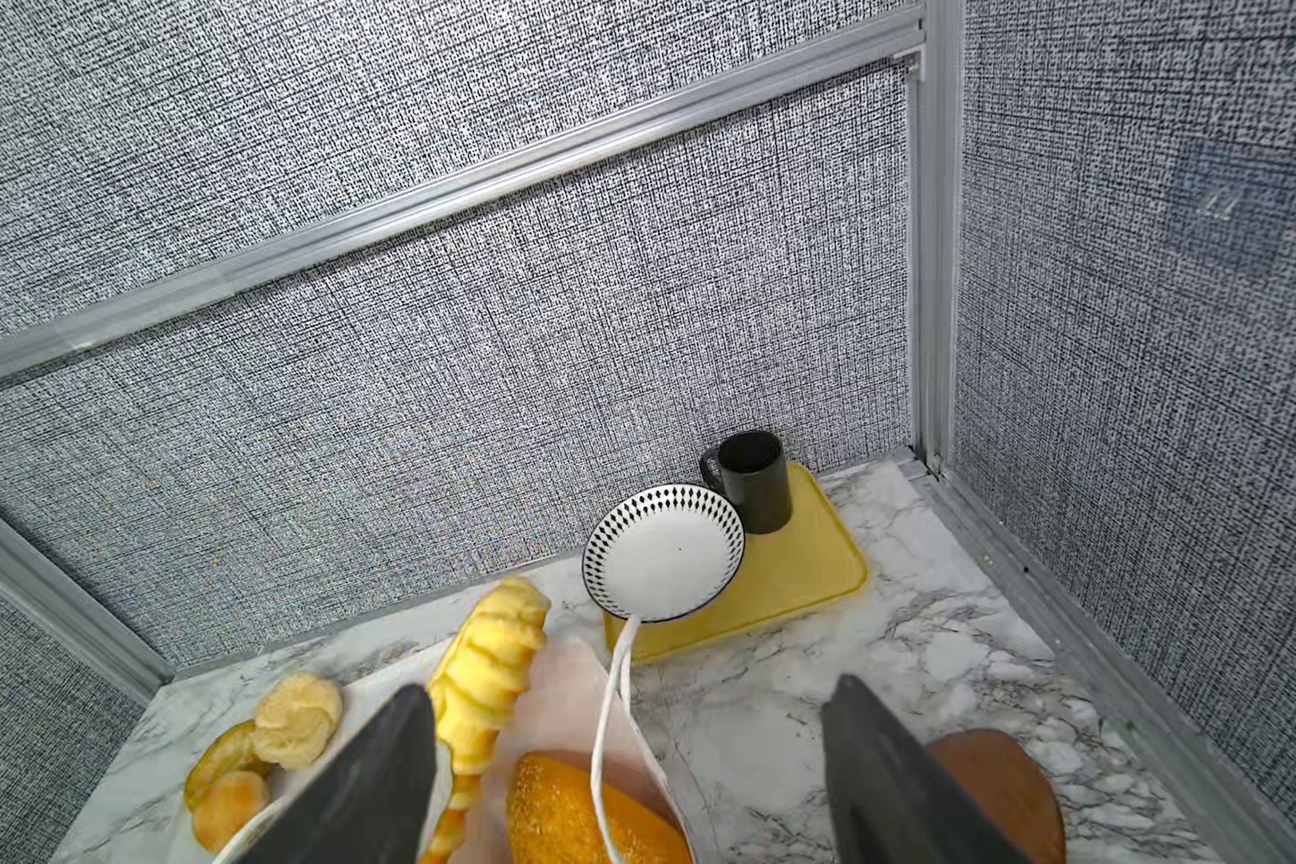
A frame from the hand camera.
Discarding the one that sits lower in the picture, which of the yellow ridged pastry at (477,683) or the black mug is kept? the black mug
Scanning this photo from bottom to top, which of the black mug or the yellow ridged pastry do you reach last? the black mug
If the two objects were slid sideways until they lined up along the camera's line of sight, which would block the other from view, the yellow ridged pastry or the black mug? the yellow ridged pastry
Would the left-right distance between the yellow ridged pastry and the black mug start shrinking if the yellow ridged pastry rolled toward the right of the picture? yes
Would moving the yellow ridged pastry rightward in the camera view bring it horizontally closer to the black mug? yes
